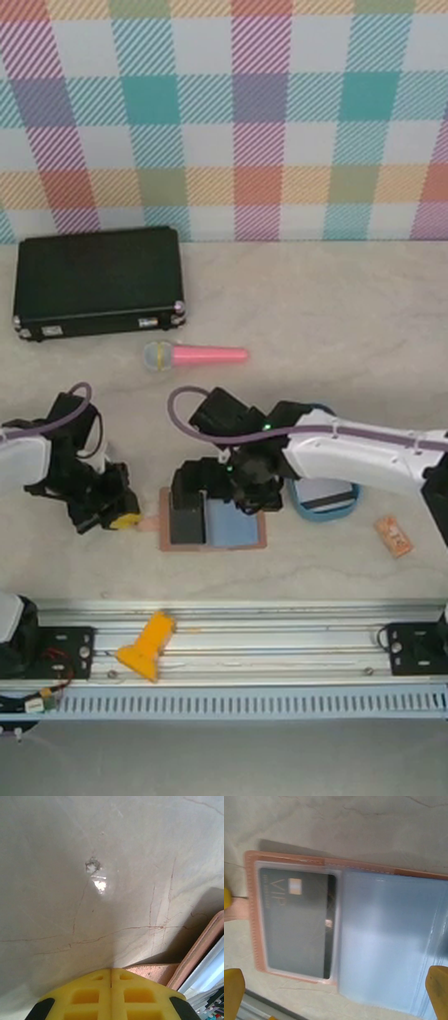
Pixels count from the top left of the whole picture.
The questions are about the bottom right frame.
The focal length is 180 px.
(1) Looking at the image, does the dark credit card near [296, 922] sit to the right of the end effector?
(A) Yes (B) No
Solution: B
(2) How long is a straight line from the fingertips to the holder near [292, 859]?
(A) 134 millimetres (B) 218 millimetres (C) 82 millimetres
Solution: C
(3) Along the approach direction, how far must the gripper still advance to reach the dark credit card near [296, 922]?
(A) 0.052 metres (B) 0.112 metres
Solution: A
